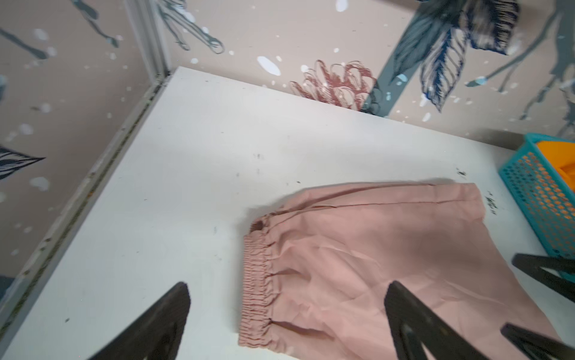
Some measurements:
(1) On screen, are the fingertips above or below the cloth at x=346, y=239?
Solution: below
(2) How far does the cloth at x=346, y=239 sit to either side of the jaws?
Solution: right 10.2 cm
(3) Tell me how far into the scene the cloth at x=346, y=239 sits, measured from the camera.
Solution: ~33.2 cm
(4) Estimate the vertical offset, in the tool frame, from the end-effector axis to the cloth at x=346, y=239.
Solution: down 14.8 cm
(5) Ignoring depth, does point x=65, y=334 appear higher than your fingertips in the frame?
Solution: no
